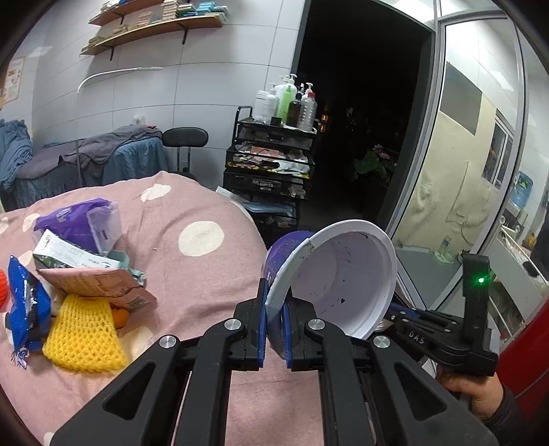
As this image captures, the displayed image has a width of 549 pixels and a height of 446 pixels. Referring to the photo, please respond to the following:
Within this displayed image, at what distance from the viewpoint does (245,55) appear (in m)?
0.958

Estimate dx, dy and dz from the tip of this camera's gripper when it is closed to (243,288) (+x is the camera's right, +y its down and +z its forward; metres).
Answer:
(-0.035, 0.028, 0.091)

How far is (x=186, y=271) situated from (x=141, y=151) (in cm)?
99.8

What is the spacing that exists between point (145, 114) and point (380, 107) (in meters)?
2.554

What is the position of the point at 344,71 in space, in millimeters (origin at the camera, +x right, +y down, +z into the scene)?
(778, -1795, 1790)

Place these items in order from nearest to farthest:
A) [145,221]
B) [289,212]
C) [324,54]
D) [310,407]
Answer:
[310,407] < [145,221] < [289,212] < [324,54]

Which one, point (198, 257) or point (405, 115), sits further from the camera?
point (405, 115)

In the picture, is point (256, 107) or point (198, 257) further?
point (256, 107)

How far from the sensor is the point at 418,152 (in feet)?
4.011

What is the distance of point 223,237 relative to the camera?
0.984 feet

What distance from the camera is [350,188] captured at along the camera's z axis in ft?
9.150

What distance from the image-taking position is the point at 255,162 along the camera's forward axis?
748 mm

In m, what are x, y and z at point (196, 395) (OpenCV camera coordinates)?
(-0.022, 0.046, 0.043)

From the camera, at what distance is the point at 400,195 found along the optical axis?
1.415m

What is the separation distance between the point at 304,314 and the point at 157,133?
1.397m

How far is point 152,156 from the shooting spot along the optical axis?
1007 mm

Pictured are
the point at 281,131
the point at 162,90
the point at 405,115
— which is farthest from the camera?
the point at 405,115

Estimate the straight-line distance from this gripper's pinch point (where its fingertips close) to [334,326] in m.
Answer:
0.059

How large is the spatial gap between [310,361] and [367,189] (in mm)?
2373

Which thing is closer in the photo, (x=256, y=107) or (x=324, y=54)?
(x=256, y=107)

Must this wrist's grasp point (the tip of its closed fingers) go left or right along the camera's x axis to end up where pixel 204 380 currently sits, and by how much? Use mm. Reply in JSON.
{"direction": "left", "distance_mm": 21}

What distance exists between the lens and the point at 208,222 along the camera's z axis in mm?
316

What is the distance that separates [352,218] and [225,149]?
1523mm

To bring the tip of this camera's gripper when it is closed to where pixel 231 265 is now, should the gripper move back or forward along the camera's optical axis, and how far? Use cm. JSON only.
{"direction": "forward", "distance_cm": 12.7}

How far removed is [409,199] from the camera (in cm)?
140.9

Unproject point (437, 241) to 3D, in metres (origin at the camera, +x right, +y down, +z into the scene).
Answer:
(1.613, 0.108, 1.638)

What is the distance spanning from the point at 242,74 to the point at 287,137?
2.182ft
